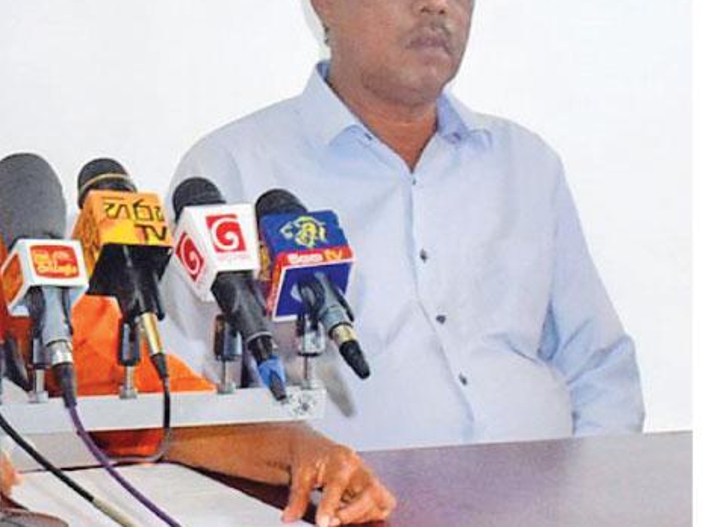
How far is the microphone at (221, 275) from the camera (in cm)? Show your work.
Opposite edges: (186, 178), (283, 400)
Actual span parallel to the image plane ≈ 17.6 cm
Span in pixels = √((283 - 186)² + (400 - 178)²) = 242 px
Focal length ≈ 3030 px
Distance = focal length × actual span / span in pixels = 3030 × 17.6 / 242 = 220.4 cm
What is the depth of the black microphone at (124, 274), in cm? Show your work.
Opposite edges: (125, 169), (121, 363)
Actual span parallel to the image plane ≈ 14.1 cm
Span in pixels = √((125 - 121)² + (363 - 169)²) = 194 px
Distance = focal length × actual span / span in pixels = 3030 × 14.1 / 194 = 220.2 cm
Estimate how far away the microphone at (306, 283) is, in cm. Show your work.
Opposite edges: (264, 193), (366, 379)
Actual span parallel to the image plane ≈ 15.5 cm
Span in pixels = √((366 - 264)² + (379 - 193)²) = 212 px
Distance = focal length × actual span / span in pixels = 3030 × 15.5 / 212 = 221.5 cm
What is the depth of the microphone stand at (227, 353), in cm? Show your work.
Opposite edges: (221, 314), (221, 392)
Actual span parallel to the image plane ≈ 5.7 cm
Span in pixels = 392 - 314 = 78 px
Distance = focal length × actual span / span in pixels = 3030 × 5.7 / 78 = 221.4 cm
